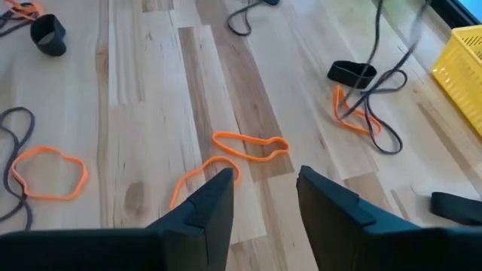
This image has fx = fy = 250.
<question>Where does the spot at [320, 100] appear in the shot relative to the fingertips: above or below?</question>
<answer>Above.</answer>
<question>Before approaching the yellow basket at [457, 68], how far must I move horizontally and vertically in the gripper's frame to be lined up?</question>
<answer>Right 236 mm, up 30 mm.</answer>
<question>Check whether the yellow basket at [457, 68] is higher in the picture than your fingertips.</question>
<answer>Yes.</answer>
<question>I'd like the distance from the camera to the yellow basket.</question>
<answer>284 mm.</answer>
